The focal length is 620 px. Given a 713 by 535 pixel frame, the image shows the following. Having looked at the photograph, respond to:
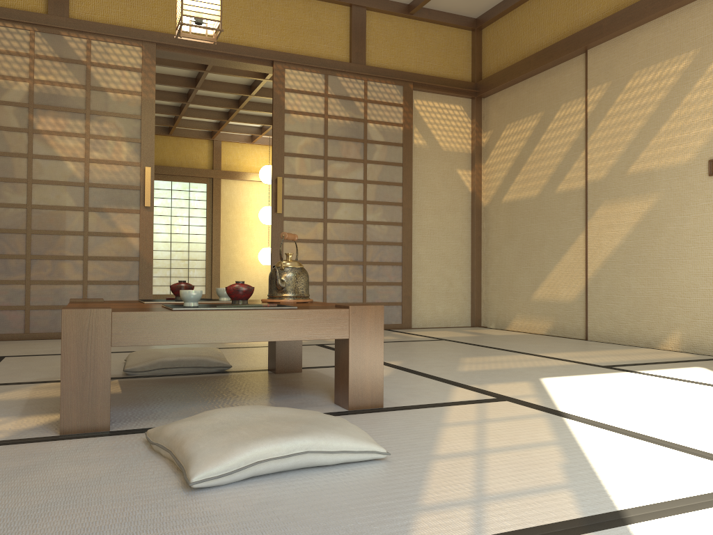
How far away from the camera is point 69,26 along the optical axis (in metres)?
4.56

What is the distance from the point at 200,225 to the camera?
35.5 feet

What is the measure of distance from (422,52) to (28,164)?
140 inches

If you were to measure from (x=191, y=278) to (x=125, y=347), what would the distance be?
7004mm

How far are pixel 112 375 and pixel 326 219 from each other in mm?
2799

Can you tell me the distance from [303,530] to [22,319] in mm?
4014

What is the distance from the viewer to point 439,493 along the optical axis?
1264mm

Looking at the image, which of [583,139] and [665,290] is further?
[583,139]

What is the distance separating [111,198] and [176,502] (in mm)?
3856

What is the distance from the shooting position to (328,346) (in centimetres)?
405

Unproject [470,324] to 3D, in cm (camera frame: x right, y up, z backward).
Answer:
(111, -56, -601)

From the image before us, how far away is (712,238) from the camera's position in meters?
3.78

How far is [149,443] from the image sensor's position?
1637 mm

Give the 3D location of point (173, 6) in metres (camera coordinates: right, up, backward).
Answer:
(-1.46, 2.08, -4.93)

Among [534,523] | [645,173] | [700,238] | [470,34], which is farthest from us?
[470,34]

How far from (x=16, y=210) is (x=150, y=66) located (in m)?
1.45

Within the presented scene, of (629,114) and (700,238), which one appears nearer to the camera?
(700,238)

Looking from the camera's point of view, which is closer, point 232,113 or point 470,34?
point 470,34

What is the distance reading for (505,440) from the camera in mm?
1689

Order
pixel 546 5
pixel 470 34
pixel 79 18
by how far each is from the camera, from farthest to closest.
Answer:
1. pixel 470 34
2. pixel 546 5
3. pixel 79 18

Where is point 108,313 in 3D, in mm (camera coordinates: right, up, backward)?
(-711, -131, -1768)

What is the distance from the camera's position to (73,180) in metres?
4.53

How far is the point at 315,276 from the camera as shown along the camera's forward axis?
527 cm
